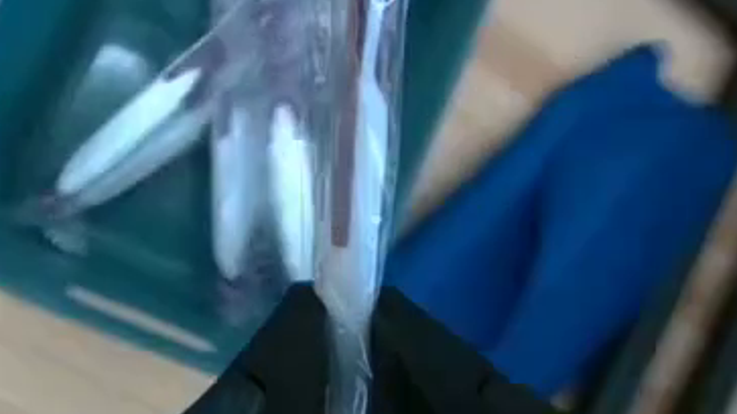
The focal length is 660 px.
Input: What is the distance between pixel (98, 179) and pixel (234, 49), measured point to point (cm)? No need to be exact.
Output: Straight line: 7 cm.
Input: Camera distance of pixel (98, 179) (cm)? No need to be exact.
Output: Roughly 22 cm from the viewpoint.
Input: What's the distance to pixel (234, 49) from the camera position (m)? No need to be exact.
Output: It's 0.23 m away.
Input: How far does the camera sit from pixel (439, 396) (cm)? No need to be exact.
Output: Around 7 cm.
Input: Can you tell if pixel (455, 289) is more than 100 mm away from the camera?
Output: Yes
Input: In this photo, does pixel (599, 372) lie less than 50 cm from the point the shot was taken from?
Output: Yes
